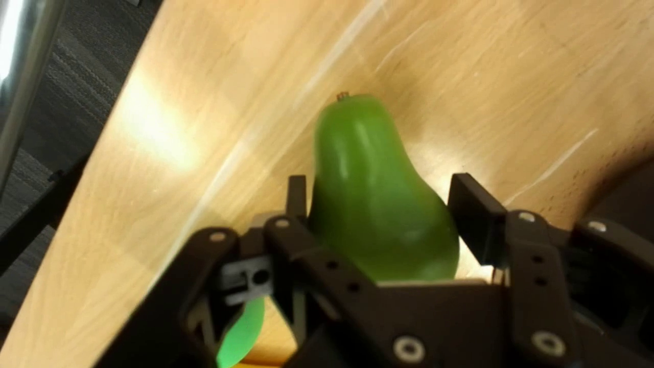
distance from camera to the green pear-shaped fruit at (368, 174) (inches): 5.3
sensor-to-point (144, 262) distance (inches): 8.6
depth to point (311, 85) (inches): 6.4
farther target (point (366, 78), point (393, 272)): point (366, 78)
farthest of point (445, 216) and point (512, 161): point (512, 161)
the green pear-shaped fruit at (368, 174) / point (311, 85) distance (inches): 2.1
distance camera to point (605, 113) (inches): 7.0
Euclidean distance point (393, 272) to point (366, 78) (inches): 3.3
